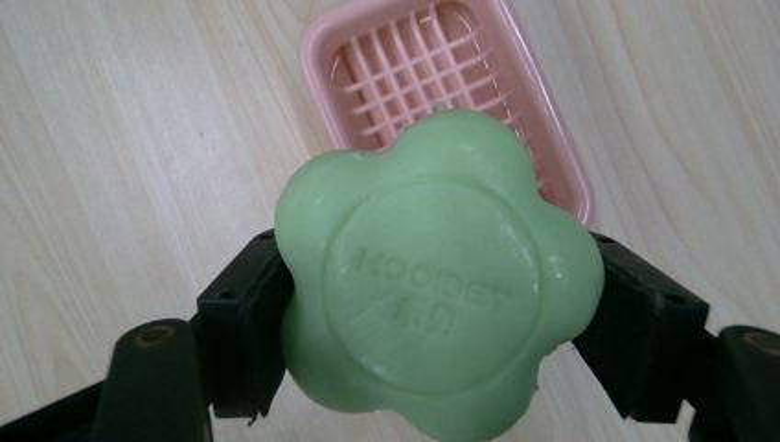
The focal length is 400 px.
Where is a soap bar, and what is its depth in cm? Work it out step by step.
Position in the image: (447, 271)
Endpoints: (293, 275), (602, 275)
Apparent size = 602 - 293 = 309 px
Actual size ≈ 5.5 cm
Distance from the camera = focal length · actual size / apparent size = 400 · 5.5 / 309 = 7.1 cm
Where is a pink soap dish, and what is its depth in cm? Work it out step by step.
Position in the image: (405, 59)
Endpoints: (303, 37), (558, 116)
Apparent size = √((558 - 303)² + (116 - 37)²) = 267 px
Actual size ≈ 10.2 cm
Distance from the camera = focal length · actual size / apparent size = 400 · 10.2 / 267 = 15.3 cm
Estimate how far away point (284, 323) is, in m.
0.078
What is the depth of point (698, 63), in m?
0.182
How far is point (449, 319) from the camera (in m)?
0.068
